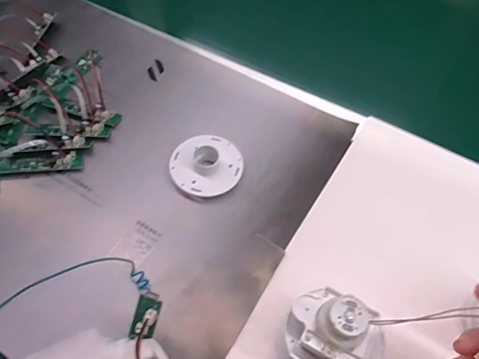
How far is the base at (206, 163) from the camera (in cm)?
39.0
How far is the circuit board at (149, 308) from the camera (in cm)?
27.2
